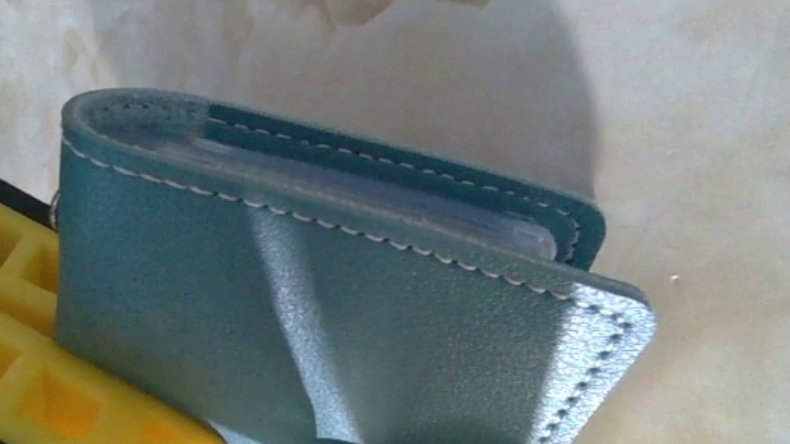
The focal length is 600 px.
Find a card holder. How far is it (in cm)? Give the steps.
Location: (295, 282)
Endpoints: (61, 250), (609, 388)
Apparent size = √((609 − 61)² + (388 − 250)²) = 565 px
Physical size ≈ 7.4 cm
Depth = focal length × physical size / apparent size = 600 × 7.4 / 565 = 7.9 cm
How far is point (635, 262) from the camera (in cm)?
8.3
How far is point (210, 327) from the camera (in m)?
0.08
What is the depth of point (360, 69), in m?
0.11
